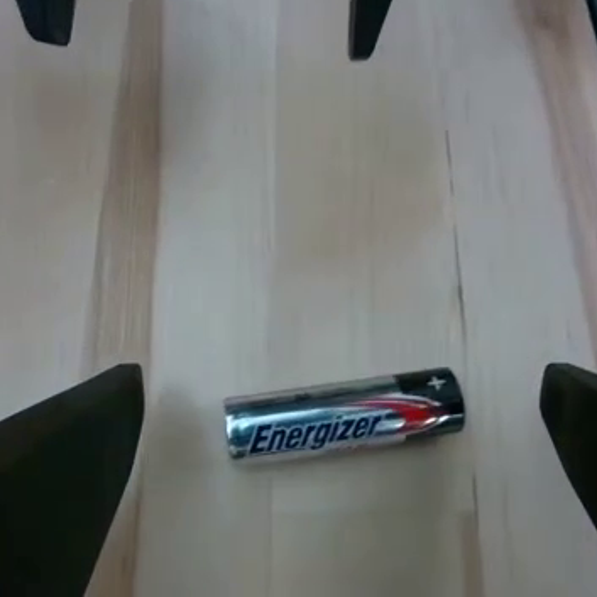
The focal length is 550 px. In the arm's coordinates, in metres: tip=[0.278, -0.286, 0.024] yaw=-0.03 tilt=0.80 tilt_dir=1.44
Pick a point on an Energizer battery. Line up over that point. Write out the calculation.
Energizer battery: pixel (345, 432)
Going straight down, the gripper lands at: (335, 400)
Gap right in the picture ≈ 0.003 m
Gap up in the picture ≈ -0.006 m
Picture right, in the arm's axes = (cos(yaw), sin(yaw)) = (cos(-0.03), sin(-0.03)) = (1.000, -0.030)
Picture up, in the arm's axes = (-sin(yaw), cos(yaw)) = (0.030, 1.000)
Move = gap right × picture right + gap up × picture up = 0.003 × (1.000, -0.030) + (-0.006) × (0.030, 1.000) = (0.003, -0.006) m
Goal = tip + move = (0.278, -0.286) + (0.003, -0.006) = (0.281, -0.292) m
Distance to move = √(0.003² + (-0.006)²) = 0.007 m
Already lined up (within 0.02 m)? 0.007 < 0.02, so yes
